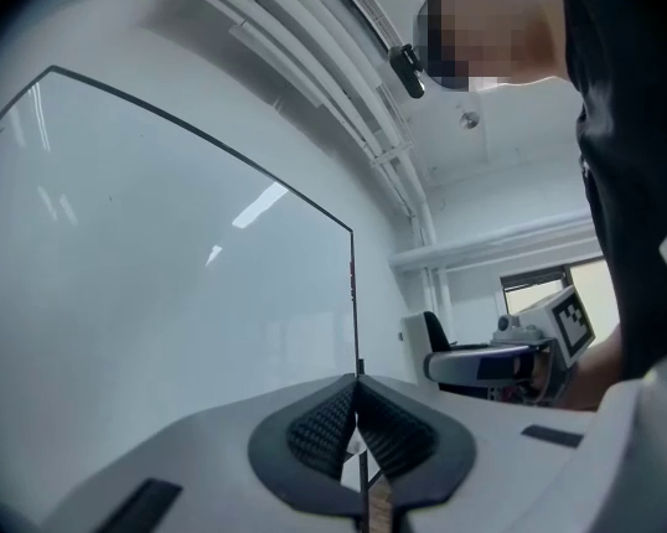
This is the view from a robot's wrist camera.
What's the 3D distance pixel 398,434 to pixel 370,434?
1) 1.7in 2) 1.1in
2
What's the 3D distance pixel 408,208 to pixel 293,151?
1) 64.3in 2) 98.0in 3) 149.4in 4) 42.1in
1
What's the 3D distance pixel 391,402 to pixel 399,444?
0.8in
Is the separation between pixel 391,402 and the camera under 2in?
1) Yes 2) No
2
